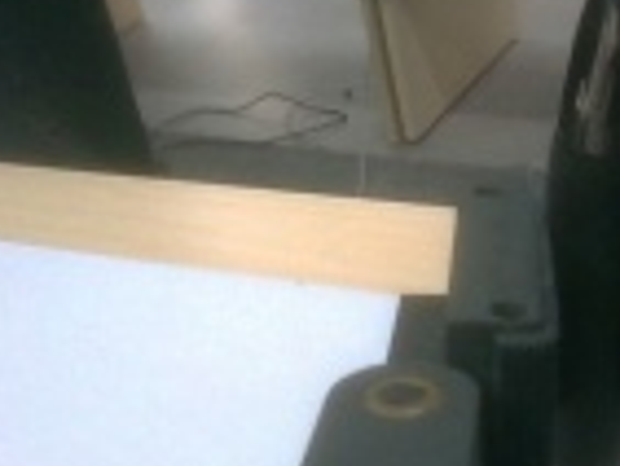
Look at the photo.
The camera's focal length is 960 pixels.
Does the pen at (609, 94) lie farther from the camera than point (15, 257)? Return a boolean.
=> False
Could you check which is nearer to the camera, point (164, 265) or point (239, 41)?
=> Between point (239, 41) and point (164, 265), the nearer to the camera turns out to be point (164, 265).
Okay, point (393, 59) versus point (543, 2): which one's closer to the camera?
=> In the comparison between point (393, 59) and point (543, 2), the closer to the camera is point (393, 59).
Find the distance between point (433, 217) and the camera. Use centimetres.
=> Point (433, 217) has a depth from the camera of 48.2 centimetres.
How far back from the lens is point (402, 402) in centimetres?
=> Point (402, 402) is at a depth of 7.1 centimetres.
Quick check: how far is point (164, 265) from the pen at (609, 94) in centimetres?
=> The estimated distance from the pen at (609, 94) to point (164, 265) is 39.9 centimetres.
